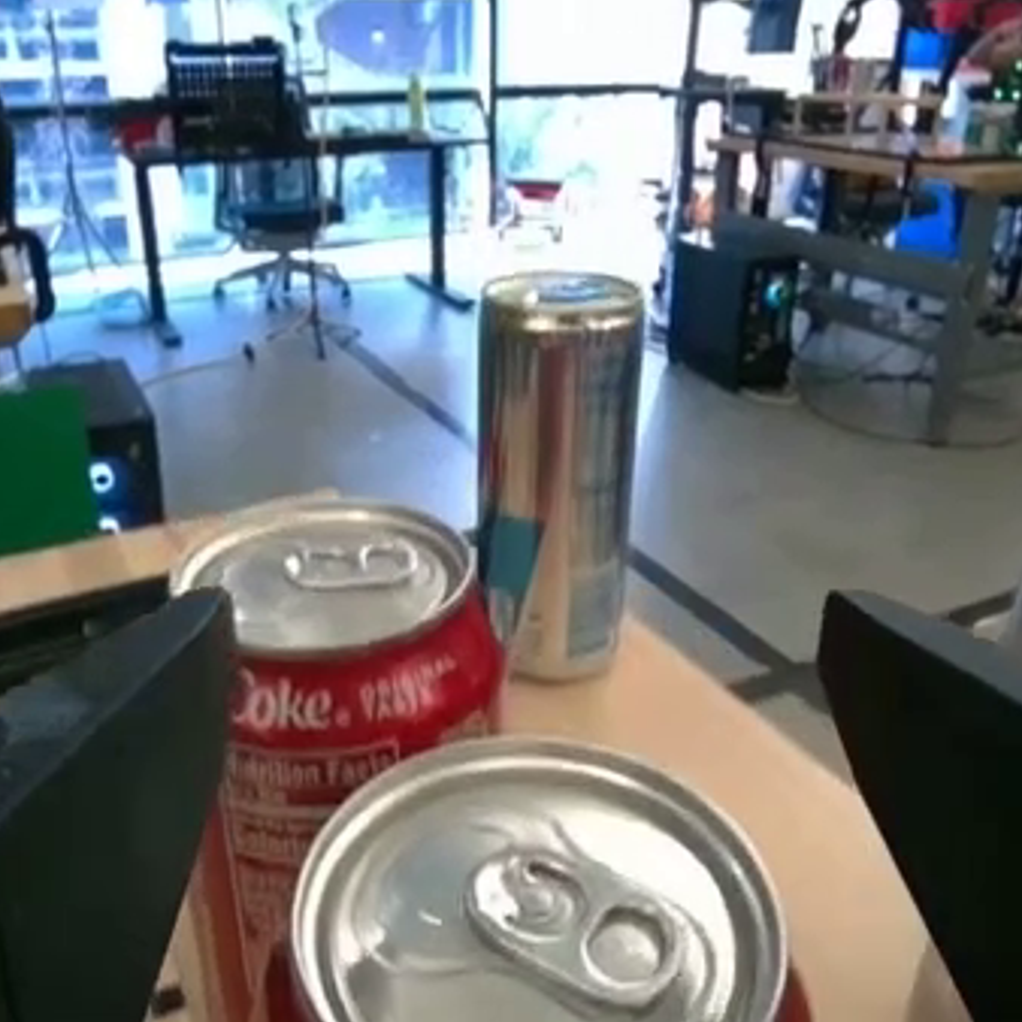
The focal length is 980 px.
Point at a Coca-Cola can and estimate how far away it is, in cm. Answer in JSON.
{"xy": [367, 648], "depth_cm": 15.9}
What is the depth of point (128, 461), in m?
1.939
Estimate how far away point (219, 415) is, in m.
3.302
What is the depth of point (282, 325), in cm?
431.0
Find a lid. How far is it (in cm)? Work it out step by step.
Pixel: (536, 890)
Endpoints: (300, 881), (766, 881)
Size in the image = 766 − 300 = 466 px
Physical size ≈ 5.4 cm
Distance = focal length × physical size ÷ size in the image = 980 × 5.4 ÷ 466 = 11.4 cm
